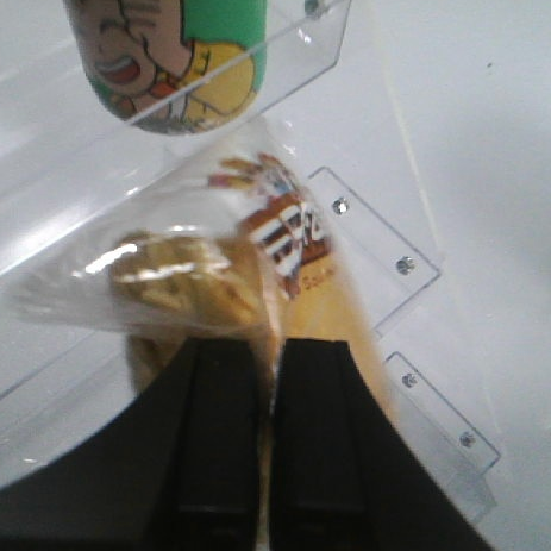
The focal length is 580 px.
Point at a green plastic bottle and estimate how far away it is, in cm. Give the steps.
Position in the image: (149, 42)
Edges: (82, 61), (263, 61)
Size in the image = 263 - 82 = 181 px
Physical size: about 5.9 cm
Distance = focal length * physical size / size in the image = 580 * 5.9 / 181 = 18.9 cm
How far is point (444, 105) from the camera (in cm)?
48.8
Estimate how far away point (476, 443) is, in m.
0.351
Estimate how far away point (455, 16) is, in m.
0.541
